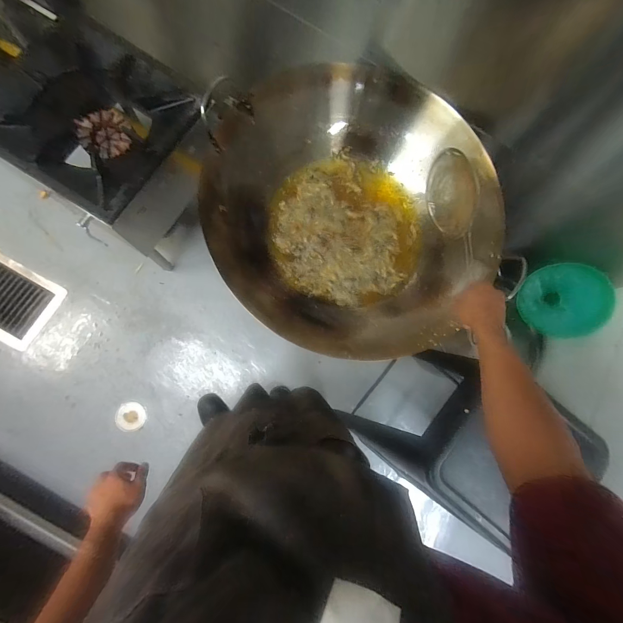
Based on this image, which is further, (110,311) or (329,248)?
(110,311)

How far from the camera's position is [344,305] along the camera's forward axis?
0.817m

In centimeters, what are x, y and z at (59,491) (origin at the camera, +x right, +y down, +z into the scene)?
(-100.5, 71.7, 123.4)

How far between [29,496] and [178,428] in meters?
0.598

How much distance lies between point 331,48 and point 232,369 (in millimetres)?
1249

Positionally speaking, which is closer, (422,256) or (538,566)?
(538,566)

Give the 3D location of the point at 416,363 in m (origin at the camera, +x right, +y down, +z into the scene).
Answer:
(0.453, 0.227, 1.337)

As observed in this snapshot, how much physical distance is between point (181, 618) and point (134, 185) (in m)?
0.967

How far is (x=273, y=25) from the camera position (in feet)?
3.503

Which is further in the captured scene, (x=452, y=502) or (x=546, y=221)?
(x=546, y=221)

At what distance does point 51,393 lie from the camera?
126.5cm

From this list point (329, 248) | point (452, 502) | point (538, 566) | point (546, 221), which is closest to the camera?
point (538, 566)

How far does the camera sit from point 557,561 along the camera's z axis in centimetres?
26.6

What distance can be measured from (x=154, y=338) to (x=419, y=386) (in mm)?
1163

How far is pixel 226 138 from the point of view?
2.261 ft

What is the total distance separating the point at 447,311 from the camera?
2.489 ft

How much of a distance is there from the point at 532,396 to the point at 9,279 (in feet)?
6.406

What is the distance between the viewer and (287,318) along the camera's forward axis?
0.726 meters

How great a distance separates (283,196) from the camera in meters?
0.852

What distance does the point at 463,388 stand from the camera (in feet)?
2.191

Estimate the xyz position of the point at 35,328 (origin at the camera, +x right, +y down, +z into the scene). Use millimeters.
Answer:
(-1177, 73, 1320)

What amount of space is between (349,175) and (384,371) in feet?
2.204

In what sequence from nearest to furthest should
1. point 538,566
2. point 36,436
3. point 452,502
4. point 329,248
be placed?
point 538,566
point 452,502
point 329,248
point 36,436
